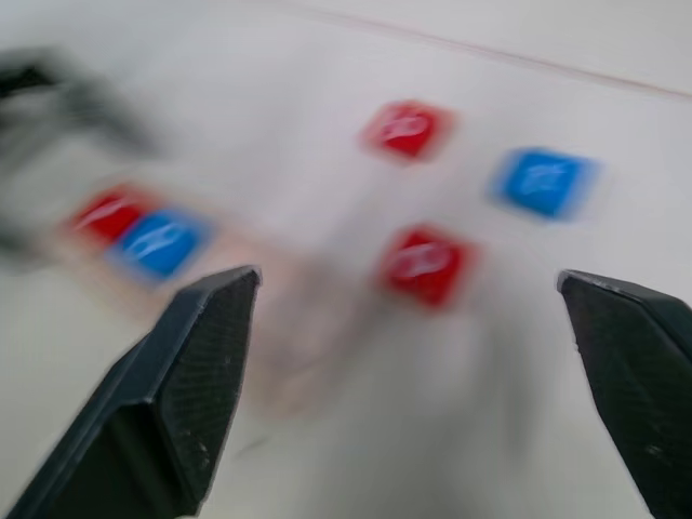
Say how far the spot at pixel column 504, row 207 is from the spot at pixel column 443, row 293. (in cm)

about 4.8 cm

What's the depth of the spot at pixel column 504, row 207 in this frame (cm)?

about 17.8 cm

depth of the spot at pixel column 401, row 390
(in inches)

about 5.8 in

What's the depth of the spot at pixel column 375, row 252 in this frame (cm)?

about 17.8 cm

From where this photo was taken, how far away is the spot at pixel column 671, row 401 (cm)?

about 6.6 cm

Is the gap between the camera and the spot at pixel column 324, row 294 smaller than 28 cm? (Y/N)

Y

